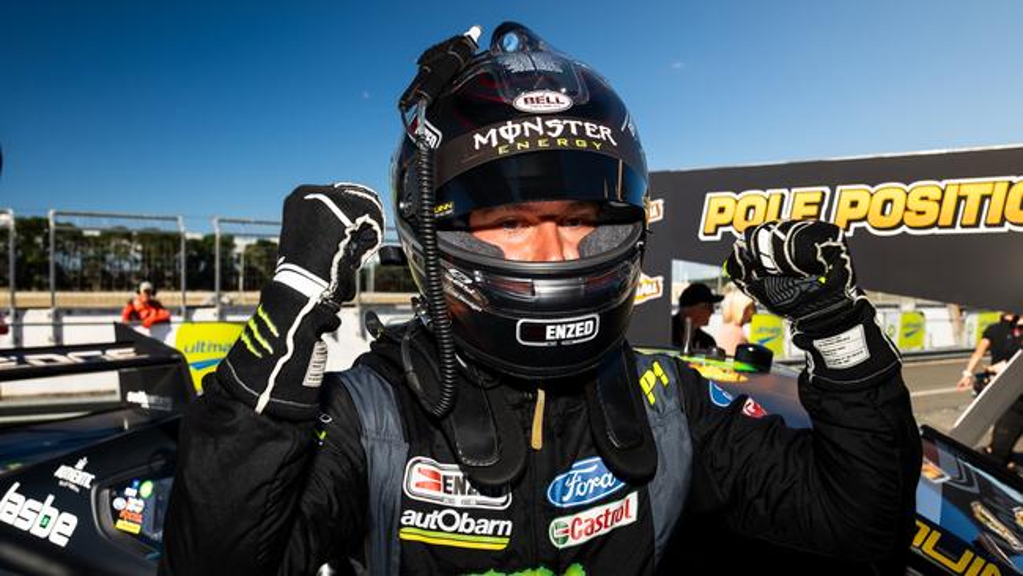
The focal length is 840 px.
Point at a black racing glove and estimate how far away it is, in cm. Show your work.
Location: (302, 299)
Edge pixels: (258, 409), (350, 186)
Apparent span = sqrt((350 - 258)^2 + (409 - 186)^2) = 241 px
Physical span ≈ 17.5 cm
Distance = focal length * physical span / apparent span = 840 * 17.5 / 241 = 61.0 cm
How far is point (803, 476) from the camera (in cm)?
75.2
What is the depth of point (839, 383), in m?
0.716
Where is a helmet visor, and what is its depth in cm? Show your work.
Location: (546, 184)
Edge pixels: (438, 189), (646, 181)
Apparent span = sqrt((646 - 438)^2 + (189 - 181)^2) = 208 px
Physical span ≈ 18.2 cm
Distance = focal length * physical span / apparent span = 840 * 18.2 / 208 = 73.5 cm
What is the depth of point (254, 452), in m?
0.583
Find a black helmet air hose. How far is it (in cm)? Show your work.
Location: (436, 304)
Edge pixels: (433, 414), (436, 46)
Apparent span = sqrt((436 - 433)^2 + (414 - 46)^2) = 368 px
Physical span ≈ 32.8 cm
Distance = focal length * physical span / apparent span = 840 * 32.8 / 368 = 74.9 cm
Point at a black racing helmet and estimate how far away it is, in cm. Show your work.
Location: (524, 161)
Edge pixels: (509, 22), (546, 375)
Apparent span = sqrt((546 - 509)^2 + (375 - 22)^2) = 355 px
Physical span ≈ 31.3 cm
Distance = focal length * physical span / apparent span = 840 * 31.3 / 355 = 74.1 cm
